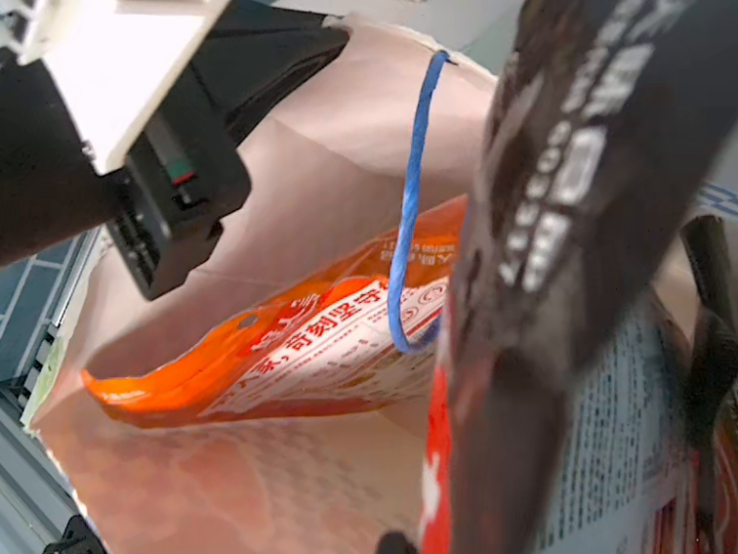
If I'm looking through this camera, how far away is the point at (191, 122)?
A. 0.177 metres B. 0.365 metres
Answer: A
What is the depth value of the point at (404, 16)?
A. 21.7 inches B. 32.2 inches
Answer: A
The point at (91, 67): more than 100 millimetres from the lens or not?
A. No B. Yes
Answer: B
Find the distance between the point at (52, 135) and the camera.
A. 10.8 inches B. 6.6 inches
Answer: B
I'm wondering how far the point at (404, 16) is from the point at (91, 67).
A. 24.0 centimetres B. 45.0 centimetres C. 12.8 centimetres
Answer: B
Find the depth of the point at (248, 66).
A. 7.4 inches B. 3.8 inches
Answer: A
